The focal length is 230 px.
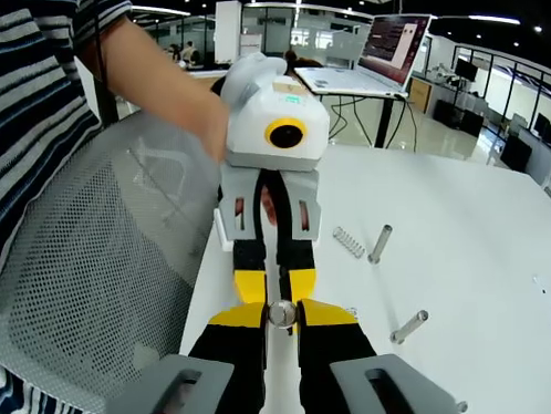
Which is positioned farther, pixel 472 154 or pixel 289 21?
pixel 289 21

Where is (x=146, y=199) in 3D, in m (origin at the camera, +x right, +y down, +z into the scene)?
(-0.164, -0.008, 0.267)

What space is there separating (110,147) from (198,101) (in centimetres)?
12.1

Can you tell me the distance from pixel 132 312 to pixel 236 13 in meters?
5.925

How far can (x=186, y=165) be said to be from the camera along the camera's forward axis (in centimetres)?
35.0

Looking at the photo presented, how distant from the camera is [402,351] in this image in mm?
183

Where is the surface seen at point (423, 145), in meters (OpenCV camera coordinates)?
(2.122, -0.868, 2.806)

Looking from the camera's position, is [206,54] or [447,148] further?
[206,54]

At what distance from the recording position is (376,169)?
472mm

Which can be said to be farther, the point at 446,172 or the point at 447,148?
the point at 447,148

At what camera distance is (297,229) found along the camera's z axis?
6.95 inches

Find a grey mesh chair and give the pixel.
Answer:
[100, 271]

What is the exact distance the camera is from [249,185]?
180 millimetres

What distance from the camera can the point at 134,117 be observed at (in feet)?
0.836

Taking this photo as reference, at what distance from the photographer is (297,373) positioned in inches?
6.92

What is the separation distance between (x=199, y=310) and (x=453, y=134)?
5033 millimetres

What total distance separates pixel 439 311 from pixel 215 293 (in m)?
0.270

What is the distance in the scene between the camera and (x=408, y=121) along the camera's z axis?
11.779 feet
